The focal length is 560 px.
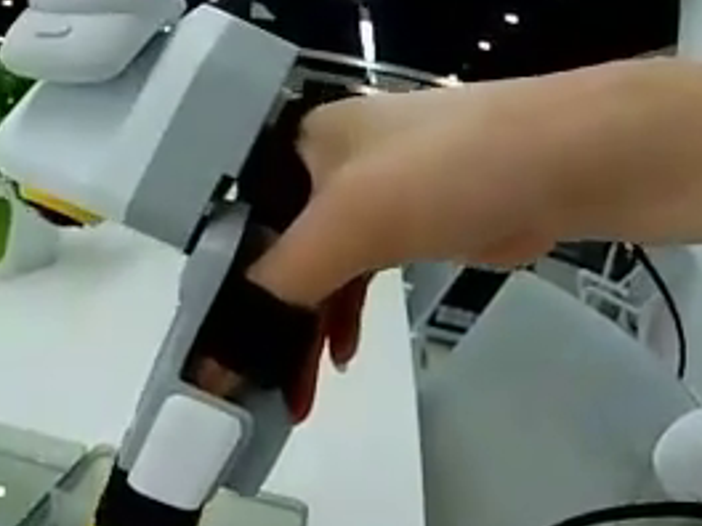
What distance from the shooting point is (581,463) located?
28.6 centimetres

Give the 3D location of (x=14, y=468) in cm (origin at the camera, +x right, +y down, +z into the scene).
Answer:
(-17.5, 10.5, 24.1)

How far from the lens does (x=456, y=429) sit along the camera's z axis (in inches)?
17.35

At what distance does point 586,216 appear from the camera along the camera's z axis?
13.3cm

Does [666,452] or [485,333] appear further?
[485,333]

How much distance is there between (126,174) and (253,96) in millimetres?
35

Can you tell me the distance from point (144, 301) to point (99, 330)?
110mm

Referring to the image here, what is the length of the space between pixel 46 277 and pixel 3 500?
46.5cm

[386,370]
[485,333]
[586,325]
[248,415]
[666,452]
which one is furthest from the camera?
[386,370]

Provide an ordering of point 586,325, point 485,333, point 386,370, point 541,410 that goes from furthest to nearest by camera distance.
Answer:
point 386,370 > point 485,333 > point 586,325 > point 541,410

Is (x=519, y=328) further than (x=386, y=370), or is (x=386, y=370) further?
(x=386, y=370)

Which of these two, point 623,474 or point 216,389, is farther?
point 623,474

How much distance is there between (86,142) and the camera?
121 millimetres

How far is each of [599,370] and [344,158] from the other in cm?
28.2

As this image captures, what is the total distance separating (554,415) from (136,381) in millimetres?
319

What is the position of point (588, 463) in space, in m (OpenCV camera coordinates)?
(0.139, 0.102, 0.282)

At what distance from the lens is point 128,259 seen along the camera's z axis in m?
0.77

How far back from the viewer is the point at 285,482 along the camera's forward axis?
34.2 cm

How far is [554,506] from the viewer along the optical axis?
0.28 m

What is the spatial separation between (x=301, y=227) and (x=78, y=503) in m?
0.20

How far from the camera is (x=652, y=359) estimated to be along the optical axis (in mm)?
315

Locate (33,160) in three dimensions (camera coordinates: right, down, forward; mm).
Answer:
(-75, -29, 121)

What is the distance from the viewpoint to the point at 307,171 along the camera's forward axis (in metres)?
0.14
